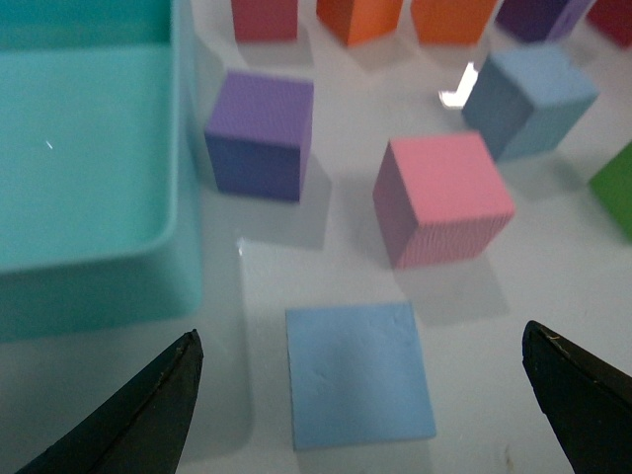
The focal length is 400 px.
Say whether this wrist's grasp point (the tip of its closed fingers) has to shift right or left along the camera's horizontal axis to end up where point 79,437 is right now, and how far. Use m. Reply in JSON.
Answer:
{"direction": "left", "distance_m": 0.049}

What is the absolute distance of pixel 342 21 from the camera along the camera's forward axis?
14.47 inches

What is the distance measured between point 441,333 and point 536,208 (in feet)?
0.441

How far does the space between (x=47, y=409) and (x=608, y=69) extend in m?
0.546

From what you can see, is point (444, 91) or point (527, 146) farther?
point (444, 91)

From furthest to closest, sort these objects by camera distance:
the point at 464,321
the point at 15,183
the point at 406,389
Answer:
the point at 15,183 → the point at 464,321 → the point at 406,389

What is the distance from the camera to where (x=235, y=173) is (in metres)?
0.259

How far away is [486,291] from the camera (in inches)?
10.36

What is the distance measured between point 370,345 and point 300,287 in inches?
3.39

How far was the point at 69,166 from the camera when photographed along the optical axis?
28.9cm

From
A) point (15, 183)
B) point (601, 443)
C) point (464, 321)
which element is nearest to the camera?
point (601, 443)

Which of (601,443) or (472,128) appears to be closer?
(601,443)

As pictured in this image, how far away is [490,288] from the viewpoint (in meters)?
0.265

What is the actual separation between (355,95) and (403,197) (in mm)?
164

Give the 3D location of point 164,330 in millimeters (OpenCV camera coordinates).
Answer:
(-91, 52, 236)

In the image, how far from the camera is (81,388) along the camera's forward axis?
8.55 inches

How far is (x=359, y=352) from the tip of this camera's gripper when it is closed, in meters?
0.081

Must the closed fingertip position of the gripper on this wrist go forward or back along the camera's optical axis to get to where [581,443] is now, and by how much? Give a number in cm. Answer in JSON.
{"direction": "back", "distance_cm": 2.0}

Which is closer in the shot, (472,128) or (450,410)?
(450,410)

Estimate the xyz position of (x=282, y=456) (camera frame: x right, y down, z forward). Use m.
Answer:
(-0.017, 0.113, 0.208)

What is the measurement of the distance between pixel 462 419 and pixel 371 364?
0.088 m

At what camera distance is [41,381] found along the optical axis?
217 mm

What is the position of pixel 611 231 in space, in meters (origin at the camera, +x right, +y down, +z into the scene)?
(0.224, -0.009, 0.295)

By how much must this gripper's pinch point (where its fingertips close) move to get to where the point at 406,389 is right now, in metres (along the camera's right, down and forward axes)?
(0.030, 0.042, 0.068)

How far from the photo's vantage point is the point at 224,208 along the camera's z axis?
28.1 cm

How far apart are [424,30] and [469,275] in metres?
0.253

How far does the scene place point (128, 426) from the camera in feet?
0.225
